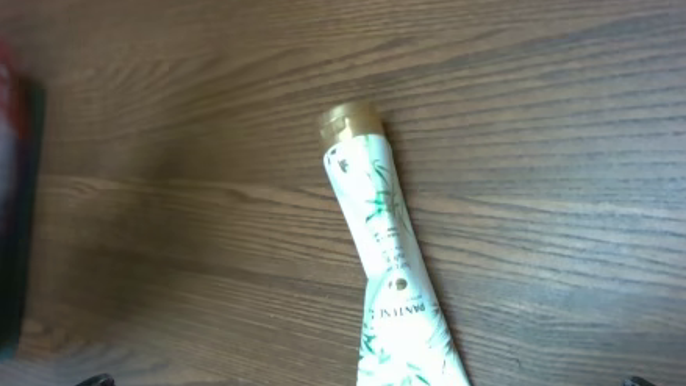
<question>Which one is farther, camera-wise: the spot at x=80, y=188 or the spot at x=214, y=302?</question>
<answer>spot at x=80, y=188</answer>
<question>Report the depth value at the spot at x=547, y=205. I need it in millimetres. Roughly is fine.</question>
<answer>319</answer>
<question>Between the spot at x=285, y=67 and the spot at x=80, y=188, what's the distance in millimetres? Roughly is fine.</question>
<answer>275</answer>
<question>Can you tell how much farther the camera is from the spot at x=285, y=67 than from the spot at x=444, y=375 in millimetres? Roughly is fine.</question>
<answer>134</answer>
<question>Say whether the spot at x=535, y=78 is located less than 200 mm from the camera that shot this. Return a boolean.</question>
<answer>false</answer>
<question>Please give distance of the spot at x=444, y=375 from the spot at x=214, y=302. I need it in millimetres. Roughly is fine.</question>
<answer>216</answer>
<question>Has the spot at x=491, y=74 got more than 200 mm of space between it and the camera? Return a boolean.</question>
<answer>true</answer>
